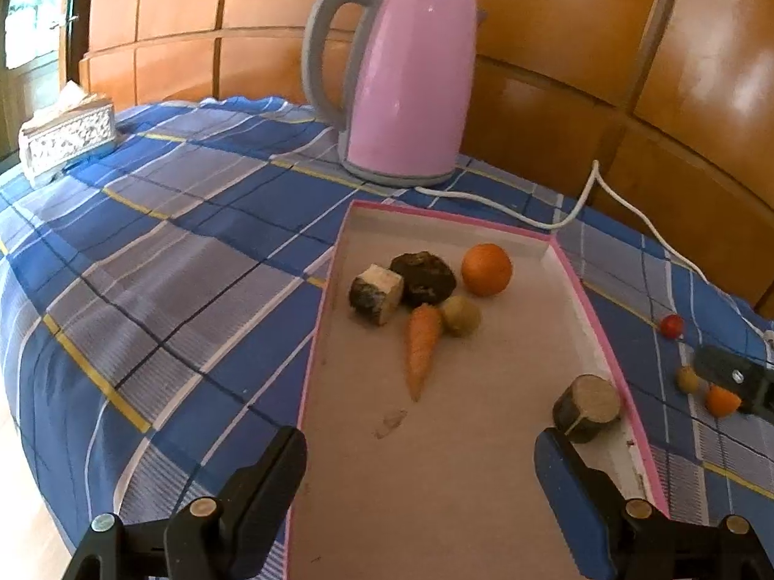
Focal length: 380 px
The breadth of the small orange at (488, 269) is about 4 cm.
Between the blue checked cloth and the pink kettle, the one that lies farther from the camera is the pink kettle.
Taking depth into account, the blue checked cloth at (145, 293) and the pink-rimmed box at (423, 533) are 24 cm apart.
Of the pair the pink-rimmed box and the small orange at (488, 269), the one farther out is the small orange.
